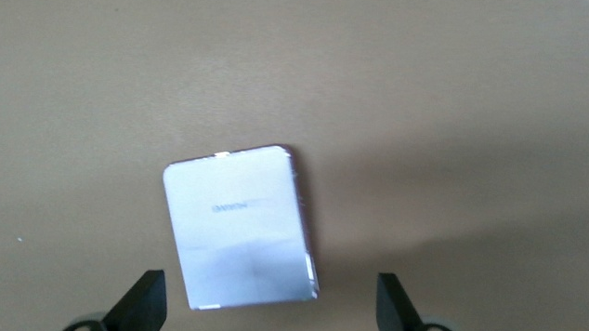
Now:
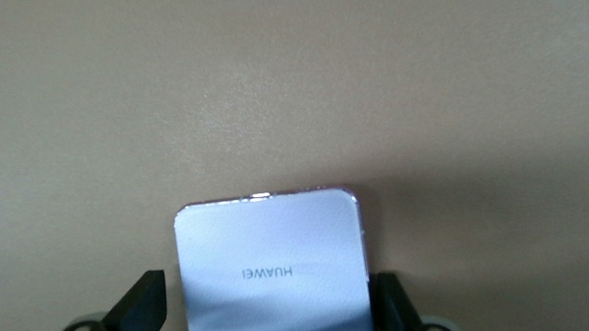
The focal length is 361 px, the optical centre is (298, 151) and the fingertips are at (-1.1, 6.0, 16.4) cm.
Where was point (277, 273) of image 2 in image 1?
[236, 207]
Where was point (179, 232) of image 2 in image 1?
[167, 183]
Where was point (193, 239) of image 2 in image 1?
[177, 187]
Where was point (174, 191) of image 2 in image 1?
[162, 155]
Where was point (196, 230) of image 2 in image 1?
[178, 180]
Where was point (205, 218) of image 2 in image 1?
[185, 172]
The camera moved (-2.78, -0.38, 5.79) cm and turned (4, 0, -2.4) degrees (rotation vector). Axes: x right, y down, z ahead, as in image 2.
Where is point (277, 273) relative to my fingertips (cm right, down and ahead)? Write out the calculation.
Match in image 1: (236, 207)
Lens distortion: small
Without the rotation = (236, 207) rotated by (-4, 0, 2.4) degrees = (232, 230)
Disparity in x = 232 - 277 = -45 px
Pixels from centre = 232 - 298 = -66 px
Depth = (focal length · move right - pixels from centre · move ahead) / disparity = (361 · (-2.78) - (-66) · 5.79) / (-45) = (-1003.58 - (-382.14)) / (-45) = -621.44 / (-45) = 13.8 cm
Right of the camera = (x - centre x) · depth / focal length = (277 - 298) · 13.8 / 361 = -0.8 cm
Down from the camera = (y - centre y) · depth / focal length = (273 - 151) · 13.8 / 361 = 4.7 cm
Offset = (right, down, depth) - fingertips = (-0.8, 4.7, 13.8) - (-1.1, 6.0, 16.4) = (0.3, -1.3, -2.6) cm
Is that point where the fingertips would close? maybe
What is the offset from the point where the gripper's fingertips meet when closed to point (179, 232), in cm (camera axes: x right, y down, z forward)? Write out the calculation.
Match in image 1: (167, 183)
Lens distortion: small
Without the rotation = (167, 183) rotated by (-4, 0, 2.4) degrees = (164, 203)
Disparity in y = 203 - 232 = -29 px
Pixels from centre = 203 - 151 = 52 px
Depth = (focal length · move down - pixels from centre · move ahead) / disparity = (361 · (-0.38) - 52 · 5.79) / (-29) = (-137.18 - 301.08) / (-29) = -438.26 / (-29) = 15.1 cm
Right of the camera = (x - centre x) · depth / focal length = (179 - 298) · 15.1 / 361 = -5.0 cm
Down from the camera = (y - centre y) · depth / focal length = (232 - 151) · 15.1 / 361 = 3.4 cm
Offset = (right, down, depth) - fingertips = (-5.0, 3.4, 15.1) - (-1.1, 6.0, 16.4) = (-3.9, -2.6, -1.3) cm
Is that point where the fingertips would close? no
